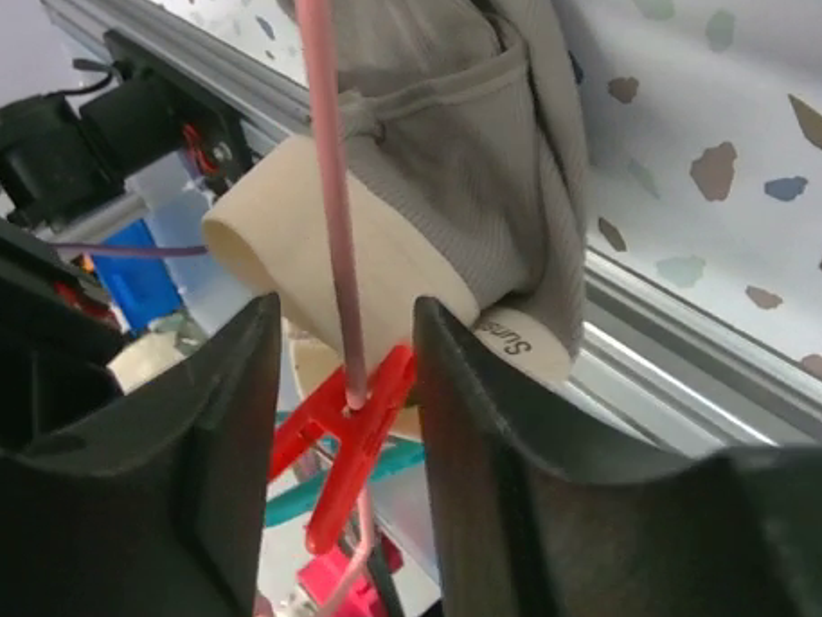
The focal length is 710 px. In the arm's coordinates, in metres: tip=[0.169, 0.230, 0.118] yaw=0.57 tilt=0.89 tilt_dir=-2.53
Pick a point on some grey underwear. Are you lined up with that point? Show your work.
Grey underwear: at (473, 47)
Going straight down, the gripper lands at: (662, 84)
Gap right in the image ~ -0.048 m
Gap up in the image ~ -0.006 m (measured parallel to the ground, though from here the point appears above the landing spot)
Image right, in the arm's axes = (cos(yaw), sin(yaw)) = (cos(0.57), sin(0.57)) = (0.842, 0.540)
Image up, in the arm's axes = (-sin(yaw), cos(yaw)) = (-0.540, 0.842)
Move = gap right * image right + gap up * image up = -0.048 * (0.842, 0.540) + (-0.006) * (-0.540, 0.842) = (-0.037, -0.031) m
Target = tip + move = (0.169, 0.230) + (-0.037, -0.031) = (0.132, 0.199) m
Length of the move = sqrt((-0.037)**2 + (-0.031)**2) = 0.048 m
Lined up (within 0.02 m)? 0.048 >= 0.02, so no
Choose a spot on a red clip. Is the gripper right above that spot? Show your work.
Red clip: at (366, 434)
Going straight down, the gripper lands at: (662, 84)
Gap right in the image ~ 0.018 m (measured parallel to the ground, though from here the point appears left of the landing spot)
Gap up in the image ~ -0.022 m
Image right, in the arm's axes = (cos(yaw), sin(yaw)) = (cos(0.57), sin(0.57)) = (0.842, 0.540)
Image up, in the arm's axes = (-sin(yaw), cos(yaw)) = (-0.540, 0.842)
Move = gap right * image right + gap up * image up = 0.018 * (0.842, 0.540) + (-0.022) * (-0.540, 0.842) = (0.027, -0.009) m
Target = tip + move = (0.169, 0.230) + (0.027, -0.009) = (0.196, 0.221) m
Length of the move = sqrt(0.027**2 + (-0.009)**2) = 0.028 m
Lined up (within 0.02 m)? 0.028 >= 0.02, so no
